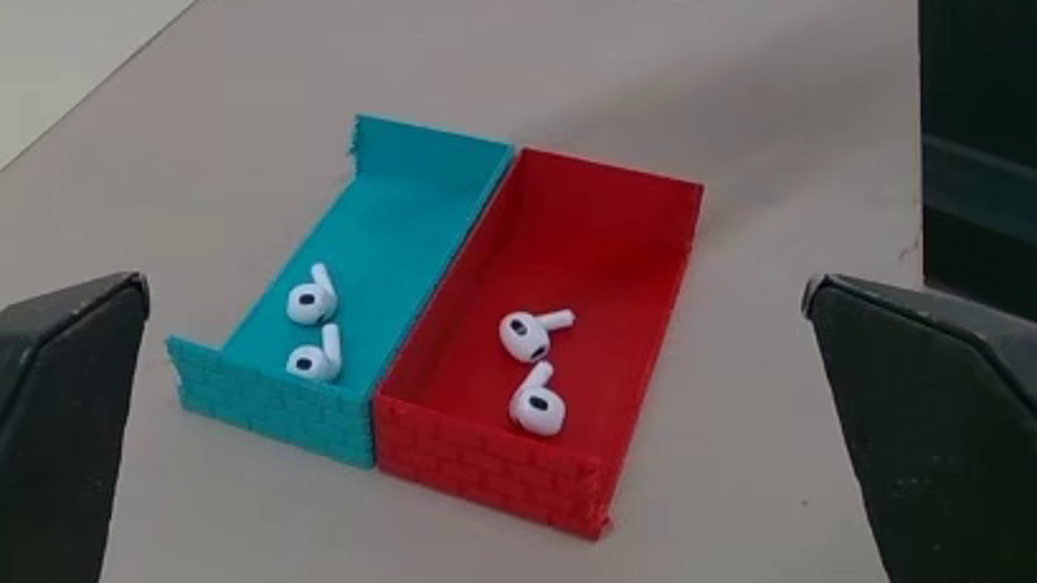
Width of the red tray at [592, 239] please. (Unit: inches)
My estimate is 3.0 in.
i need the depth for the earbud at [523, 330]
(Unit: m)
The depth is 0.340 m.
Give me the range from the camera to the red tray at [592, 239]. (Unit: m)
Depth: 0.382 m.
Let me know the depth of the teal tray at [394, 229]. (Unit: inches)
The camera is 15.4 in from the teal tray at [394, 229].
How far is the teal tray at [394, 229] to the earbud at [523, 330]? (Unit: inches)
The distance is about 3.0 in.
